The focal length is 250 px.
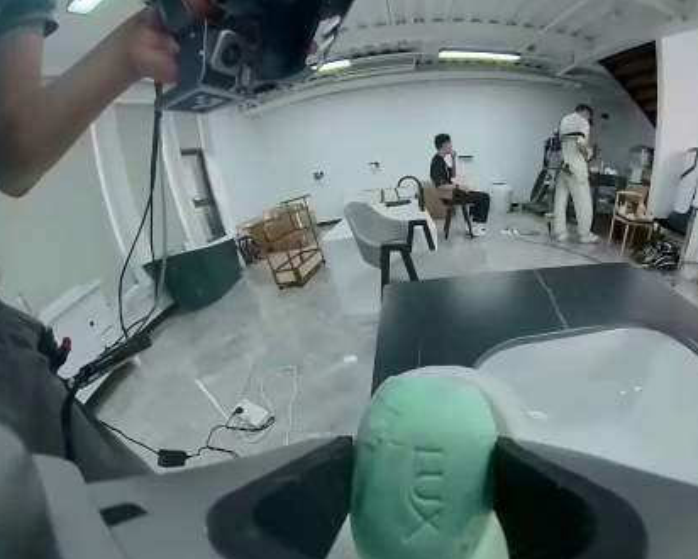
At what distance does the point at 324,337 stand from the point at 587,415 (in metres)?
1.580

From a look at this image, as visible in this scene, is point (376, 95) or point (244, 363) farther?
point (376, 95)

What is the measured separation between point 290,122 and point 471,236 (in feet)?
13.415

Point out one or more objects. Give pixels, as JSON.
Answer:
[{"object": "green soap", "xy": [422, 475]}]

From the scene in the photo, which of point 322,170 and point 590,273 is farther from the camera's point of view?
point 322,170

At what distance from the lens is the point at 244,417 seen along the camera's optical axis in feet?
3.774

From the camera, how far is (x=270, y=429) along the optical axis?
1083mm

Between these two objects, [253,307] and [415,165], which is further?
[415,165]

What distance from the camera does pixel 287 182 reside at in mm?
5270

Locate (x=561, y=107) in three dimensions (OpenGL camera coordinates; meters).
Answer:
(3.764, 3.610, -3.399)

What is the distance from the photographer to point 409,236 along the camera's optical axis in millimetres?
1512

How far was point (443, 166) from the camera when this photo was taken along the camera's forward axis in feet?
9.817

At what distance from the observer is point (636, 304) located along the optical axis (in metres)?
0.213

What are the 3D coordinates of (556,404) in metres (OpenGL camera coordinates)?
(0.243, -0.149, -0.213)

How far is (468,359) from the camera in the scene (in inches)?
9.20

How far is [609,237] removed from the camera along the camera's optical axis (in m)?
2.007

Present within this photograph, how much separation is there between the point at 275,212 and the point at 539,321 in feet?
12.568

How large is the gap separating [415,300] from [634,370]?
32.7 cm
